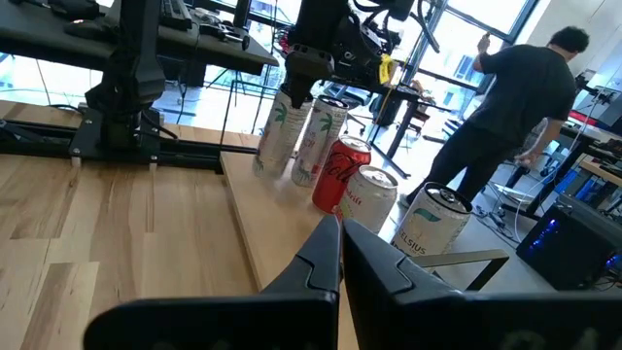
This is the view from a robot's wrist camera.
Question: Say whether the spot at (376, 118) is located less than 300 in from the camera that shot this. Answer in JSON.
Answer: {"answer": true}

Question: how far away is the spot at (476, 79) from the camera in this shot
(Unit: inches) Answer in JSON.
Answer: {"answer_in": 183.1}

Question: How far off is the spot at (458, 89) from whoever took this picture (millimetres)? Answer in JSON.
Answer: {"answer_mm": 4507}

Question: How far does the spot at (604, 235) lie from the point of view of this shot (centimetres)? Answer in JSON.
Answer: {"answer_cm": 210.1}

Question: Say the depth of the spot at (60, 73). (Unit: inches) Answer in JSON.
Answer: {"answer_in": 73.2}

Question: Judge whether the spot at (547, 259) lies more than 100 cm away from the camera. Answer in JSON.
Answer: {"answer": true}

